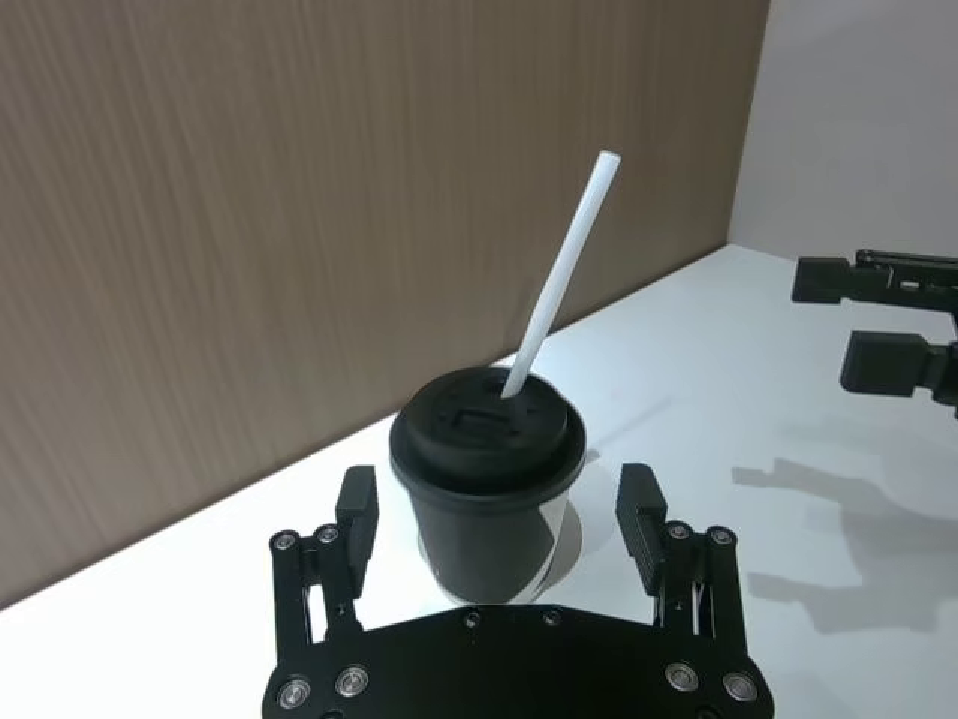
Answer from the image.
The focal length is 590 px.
Does the cup stretch wider than 4 centimetres?
A) Yes B) No
Answer: A)
